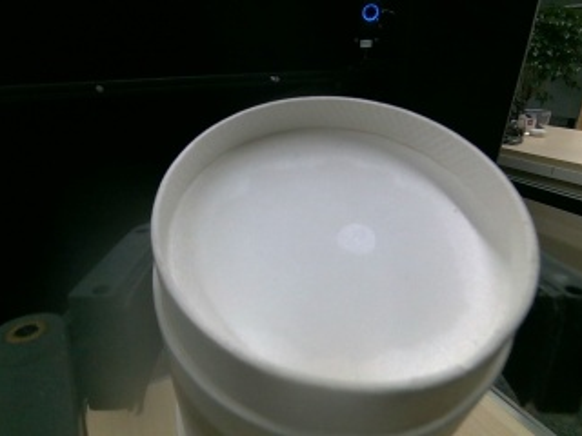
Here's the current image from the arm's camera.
[request] how far between the surface at <266, 46> and the surface at <373, 68>
[A] 11 cm
[B] 20 cm
[C] 37 cm
[D] 68 cm
[reply] C
[request] Estimate depth: the surface at <297, 84>.
[A] 1140 cm
[B] 266 cm
[C] 128 cm
[D] 550 cm
[reply] C
[request] Say how far the surface at <297, 84> is from the surface at <357, 66>.
[A] 51 cm
[B] 23 cm
[C] 34 cm
[reply] B
[request] How far does the camera sit from the surface at <115, 209>?
[A] 120 cm
[B] 71 cm
[reply] A
[request] Please report the distance between the lens and the surface at <266, 46>.
[A] 173 cm
[B] 88 cm
[C] 123 cm
[D] 243 cm
[reply] C
[request] What's the depth of the surface at <579, 231> in this frame?
[A] 135 cm
[B] 237 cm
[reply] A
